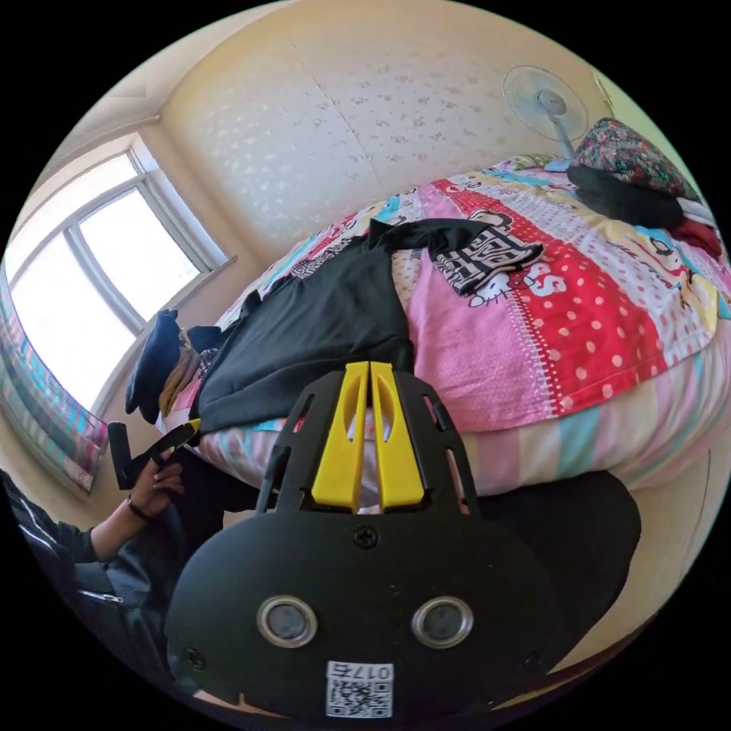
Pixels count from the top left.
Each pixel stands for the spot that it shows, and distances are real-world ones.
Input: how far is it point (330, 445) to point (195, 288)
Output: ~1774 mm
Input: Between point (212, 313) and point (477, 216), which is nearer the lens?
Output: point (477, 216)
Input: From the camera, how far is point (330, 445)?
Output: ~74 mm
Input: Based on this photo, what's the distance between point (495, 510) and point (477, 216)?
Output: ~510 mm
